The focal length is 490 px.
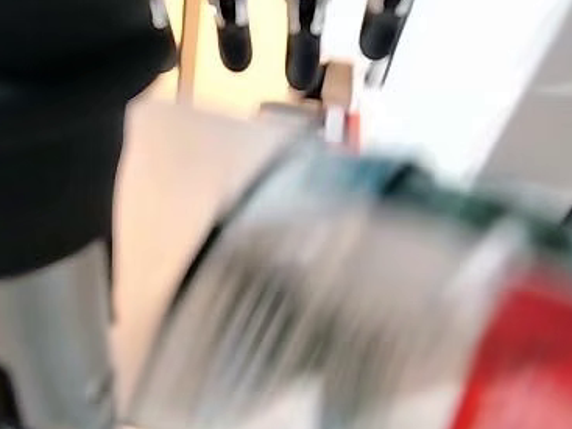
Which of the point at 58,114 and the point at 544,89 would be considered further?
the point at 544,89

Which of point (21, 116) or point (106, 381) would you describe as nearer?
point (21, 116)

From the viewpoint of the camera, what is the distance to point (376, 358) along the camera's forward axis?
86 mm

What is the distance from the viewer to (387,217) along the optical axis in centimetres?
9.3

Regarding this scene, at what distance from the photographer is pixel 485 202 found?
10.0 cm

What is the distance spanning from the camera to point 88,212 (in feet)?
0.20

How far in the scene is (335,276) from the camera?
0.09m

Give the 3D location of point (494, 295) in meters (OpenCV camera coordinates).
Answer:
(0.033, 0.013, 0.084)

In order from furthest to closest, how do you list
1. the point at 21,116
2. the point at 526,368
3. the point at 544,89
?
1. the point at 544,89
2. the point at 526,368
3. the point at 21,116

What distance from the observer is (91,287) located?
0.07 meters

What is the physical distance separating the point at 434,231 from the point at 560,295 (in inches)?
0.83

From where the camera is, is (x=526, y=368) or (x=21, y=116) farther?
(x=526, y=368)

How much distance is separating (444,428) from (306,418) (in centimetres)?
2.3

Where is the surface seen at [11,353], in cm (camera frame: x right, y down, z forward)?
(-3.9, 2.0, 6.7)

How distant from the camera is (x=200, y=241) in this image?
0.305 feet

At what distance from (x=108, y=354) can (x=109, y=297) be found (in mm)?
13

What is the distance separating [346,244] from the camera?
0.09 meters

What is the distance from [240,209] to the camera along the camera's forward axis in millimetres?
94

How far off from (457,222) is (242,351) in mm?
46

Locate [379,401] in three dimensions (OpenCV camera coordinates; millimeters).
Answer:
(15, 31, 86)

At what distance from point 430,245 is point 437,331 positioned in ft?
0.05

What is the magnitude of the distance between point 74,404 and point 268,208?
4.7 cm

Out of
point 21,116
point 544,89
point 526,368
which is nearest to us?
point 21,116
